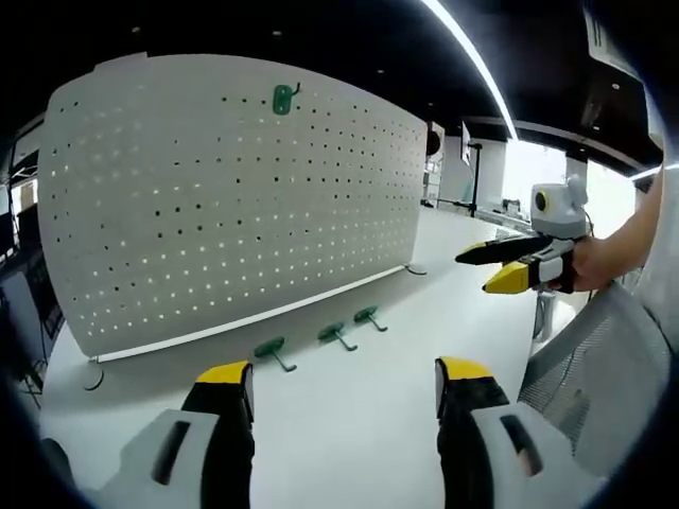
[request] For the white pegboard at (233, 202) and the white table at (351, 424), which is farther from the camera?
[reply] The white pegboard.
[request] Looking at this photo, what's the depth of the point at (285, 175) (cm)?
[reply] 27.9 cm.
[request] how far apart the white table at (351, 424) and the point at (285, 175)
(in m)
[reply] 0.304 m.
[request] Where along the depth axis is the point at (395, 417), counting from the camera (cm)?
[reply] 18.5 cm.
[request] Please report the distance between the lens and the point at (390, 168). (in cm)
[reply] 40.9 cm.
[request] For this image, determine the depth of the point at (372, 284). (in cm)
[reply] 46.5 cm.
